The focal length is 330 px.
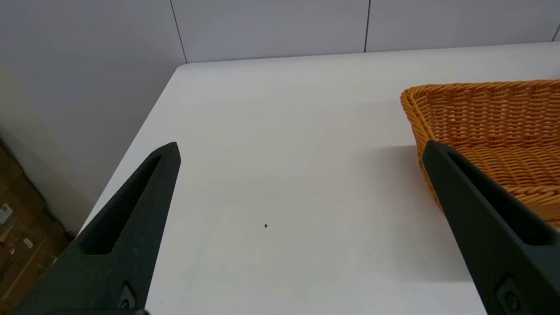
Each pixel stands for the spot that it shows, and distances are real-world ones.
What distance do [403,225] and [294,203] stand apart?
126mm

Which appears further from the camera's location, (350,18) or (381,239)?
(350,18)

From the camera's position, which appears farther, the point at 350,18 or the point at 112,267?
the point at 350,18

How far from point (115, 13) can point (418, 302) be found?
2.453 ft

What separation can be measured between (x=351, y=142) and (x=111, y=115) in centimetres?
65.4

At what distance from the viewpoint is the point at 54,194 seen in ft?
3.380

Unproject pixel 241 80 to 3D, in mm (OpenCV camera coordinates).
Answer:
(-78, -155, 662)

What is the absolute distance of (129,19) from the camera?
68.9 centimetres

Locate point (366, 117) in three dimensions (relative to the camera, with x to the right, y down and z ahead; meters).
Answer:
(0.141, -0.064, 0.529)

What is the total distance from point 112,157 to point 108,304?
0.968 metres

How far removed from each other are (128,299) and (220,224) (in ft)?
0.992

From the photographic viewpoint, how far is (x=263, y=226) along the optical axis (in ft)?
1.201

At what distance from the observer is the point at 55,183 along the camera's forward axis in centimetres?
99.6

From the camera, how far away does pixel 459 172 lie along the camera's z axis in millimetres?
99

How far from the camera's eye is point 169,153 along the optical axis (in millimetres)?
110

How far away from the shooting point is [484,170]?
0.390 metres

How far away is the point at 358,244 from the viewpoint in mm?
341

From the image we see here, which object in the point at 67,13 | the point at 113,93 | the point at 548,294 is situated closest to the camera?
the point at 548,294

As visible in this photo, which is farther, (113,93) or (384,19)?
(113,93)

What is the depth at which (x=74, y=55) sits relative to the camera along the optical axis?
28.97 inches

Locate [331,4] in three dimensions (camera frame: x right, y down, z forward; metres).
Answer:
(0.107, -0.316, 0.676)

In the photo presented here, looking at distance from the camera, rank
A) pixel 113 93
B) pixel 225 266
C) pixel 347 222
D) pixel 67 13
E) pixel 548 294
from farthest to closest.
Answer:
1. pixel 113 93
2. pixel 67 13
3. pixel 347 222
4. pixel 225 266
5. pixel 548 294

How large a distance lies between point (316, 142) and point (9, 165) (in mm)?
950
